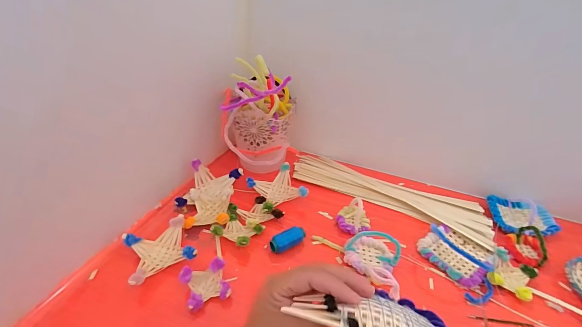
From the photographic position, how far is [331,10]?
2.151ft

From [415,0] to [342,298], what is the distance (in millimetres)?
596

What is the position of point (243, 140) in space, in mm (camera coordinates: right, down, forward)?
(-85, -42, 560)

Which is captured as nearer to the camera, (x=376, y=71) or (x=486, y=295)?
(x=486, y=295)

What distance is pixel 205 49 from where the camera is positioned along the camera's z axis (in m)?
0.596

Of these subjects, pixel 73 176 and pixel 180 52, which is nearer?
pixel 73 176

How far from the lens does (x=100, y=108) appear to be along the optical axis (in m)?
0.443

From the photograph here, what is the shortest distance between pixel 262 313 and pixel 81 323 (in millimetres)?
242

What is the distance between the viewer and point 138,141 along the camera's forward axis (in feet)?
1.648

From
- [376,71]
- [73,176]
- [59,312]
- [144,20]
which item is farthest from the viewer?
[376,71]

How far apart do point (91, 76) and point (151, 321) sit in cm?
33.3

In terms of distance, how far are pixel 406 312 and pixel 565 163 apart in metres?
0.496

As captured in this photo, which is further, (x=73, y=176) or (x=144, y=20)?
(x=144, y=20)

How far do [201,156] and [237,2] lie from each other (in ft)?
1.026

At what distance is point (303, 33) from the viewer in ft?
2.189

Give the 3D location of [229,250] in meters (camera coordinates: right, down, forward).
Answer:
(-0.094, 0.132, 0.469)

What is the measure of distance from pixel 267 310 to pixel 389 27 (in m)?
0.594

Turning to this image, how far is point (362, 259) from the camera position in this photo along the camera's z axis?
0.446 metres

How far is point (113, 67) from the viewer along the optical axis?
459 mm

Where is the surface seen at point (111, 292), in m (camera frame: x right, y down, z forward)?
(-0.232, 0.167, 0.399)

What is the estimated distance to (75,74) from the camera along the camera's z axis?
0.402 meters

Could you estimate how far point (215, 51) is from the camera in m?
0.611

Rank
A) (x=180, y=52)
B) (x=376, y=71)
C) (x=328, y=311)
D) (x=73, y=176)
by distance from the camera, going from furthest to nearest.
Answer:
(x=376, y=71) > (x=180, y=52) > (x=73, y=176) > (x=328, y=311)
